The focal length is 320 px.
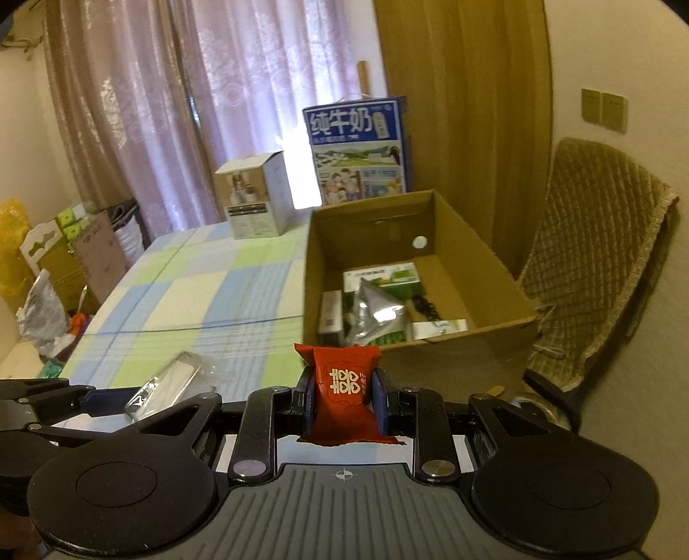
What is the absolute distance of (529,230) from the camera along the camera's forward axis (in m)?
0.923

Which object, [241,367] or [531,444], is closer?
[531,444]

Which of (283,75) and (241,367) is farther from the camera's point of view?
(283,75)

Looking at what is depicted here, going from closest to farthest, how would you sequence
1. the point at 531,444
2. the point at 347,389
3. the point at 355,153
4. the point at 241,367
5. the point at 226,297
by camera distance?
1. the point at 531,444
2. the point at 347,389
3. the point at 241,367
4. the point at 226,297
5. the point at 355,153

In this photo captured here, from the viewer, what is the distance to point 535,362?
730 mm

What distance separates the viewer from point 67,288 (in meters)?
1.041

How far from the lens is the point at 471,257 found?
398 millimetres

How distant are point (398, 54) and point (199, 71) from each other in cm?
114.8

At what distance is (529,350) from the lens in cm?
26.9

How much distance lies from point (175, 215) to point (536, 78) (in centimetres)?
181.2

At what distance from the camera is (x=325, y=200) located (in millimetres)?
772

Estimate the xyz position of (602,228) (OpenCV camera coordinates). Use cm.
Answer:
(58.6, -16.0, 54.5)

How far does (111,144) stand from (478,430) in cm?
211.4

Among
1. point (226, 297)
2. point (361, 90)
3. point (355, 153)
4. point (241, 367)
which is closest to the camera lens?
point (241, 367)

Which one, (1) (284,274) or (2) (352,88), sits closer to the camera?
(1) (284,274)

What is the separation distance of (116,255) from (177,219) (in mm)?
443

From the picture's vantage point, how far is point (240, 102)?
1.359 metres

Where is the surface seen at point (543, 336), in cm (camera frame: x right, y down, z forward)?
(56.2, 10.3, 78.2)

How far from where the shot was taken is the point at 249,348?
18.52 inches

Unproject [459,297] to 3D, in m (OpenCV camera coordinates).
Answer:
(0.181, -0.004, 0.480)

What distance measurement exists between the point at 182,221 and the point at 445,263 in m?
1.619

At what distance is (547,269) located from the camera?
0.795 meters

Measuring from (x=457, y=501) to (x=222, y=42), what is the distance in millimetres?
1795
